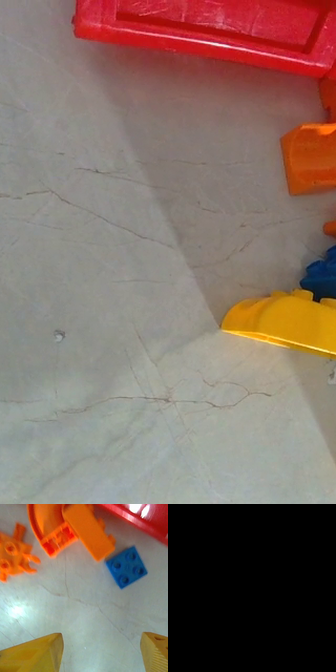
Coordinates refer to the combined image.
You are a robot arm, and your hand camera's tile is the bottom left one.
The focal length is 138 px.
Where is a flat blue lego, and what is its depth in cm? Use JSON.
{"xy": [126, 567], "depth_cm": 13.2}
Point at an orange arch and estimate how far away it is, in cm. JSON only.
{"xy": [48, 531], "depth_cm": 12.6}
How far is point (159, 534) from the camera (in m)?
0.11
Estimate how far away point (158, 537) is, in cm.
11.7
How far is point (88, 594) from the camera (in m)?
0.15
